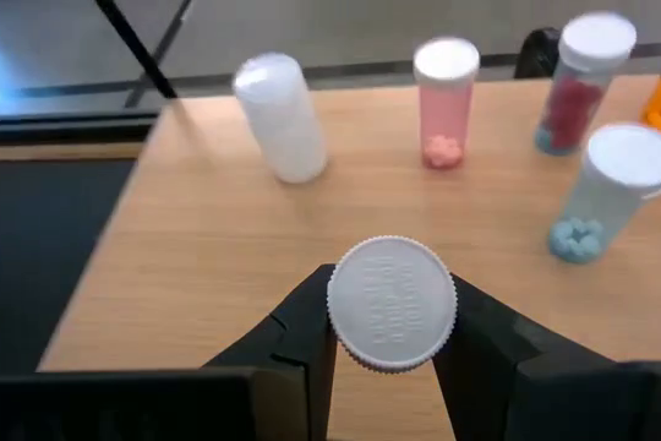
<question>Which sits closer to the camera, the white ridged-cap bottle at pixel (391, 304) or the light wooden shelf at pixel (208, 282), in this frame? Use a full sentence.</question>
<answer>For the white ridged-cap bottle at pixel (391, 304) versus the light wooden shelf at pixel (208, 282), closer to the camera is the white ridged-cap bottle.</answer>
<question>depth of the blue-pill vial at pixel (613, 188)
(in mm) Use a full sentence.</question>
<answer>The blue-pill vial at pixel (613, 188) appears at a camera distance of 126mm.</answer>
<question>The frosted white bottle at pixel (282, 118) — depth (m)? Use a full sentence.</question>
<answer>Along the camera's viewing axis, the frosted white bottle at pixel (282, 118) is 0.183m out.</answer>
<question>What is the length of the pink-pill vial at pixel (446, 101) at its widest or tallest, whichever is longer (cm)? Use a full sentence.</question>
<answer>The estimated length of the pink-pill vial at pixel (446, 101) is 6.5cm.</answer>
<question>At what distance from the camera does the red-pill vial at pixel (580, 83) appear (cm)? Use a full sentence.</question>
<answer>Along the camera's viewing axis, the red-pill vial at pixel (580, 83) is 16.6cm out.</answer>
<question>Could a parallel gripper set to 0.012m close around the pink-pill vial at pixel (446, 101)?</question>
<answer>No</answer>
